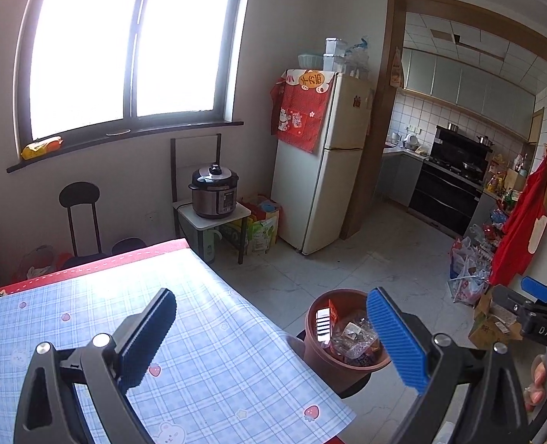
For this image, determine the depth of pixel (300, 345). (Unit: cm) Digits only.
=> 46.7
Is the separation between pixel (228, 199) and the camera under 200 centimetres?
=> Yes
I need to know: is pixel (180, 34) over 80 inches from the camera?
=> No
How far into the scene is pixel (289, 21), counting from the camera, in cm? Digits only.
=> 136.0
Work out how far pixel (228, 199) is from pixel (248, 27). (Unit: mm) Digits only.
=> 1208
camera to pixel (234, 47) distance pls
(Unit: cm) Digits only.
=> 132.6
